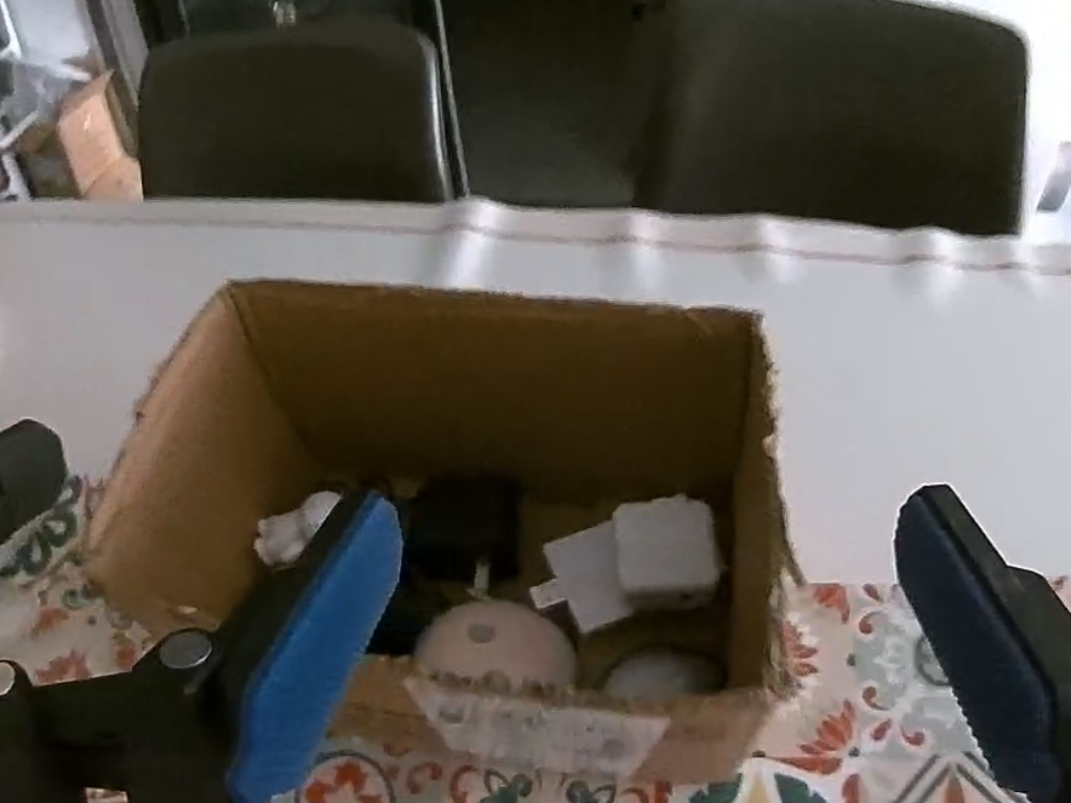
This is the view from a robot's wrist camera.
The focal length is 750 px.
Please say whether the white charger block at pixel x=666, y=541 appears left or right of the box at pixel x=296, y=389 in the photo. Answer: Right.
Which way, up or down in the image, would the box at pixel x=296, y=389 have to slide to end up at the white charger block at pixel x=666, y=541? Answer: Down.
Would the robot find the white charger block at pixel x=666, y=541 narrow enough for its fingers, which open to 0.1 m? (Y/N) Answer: Y.
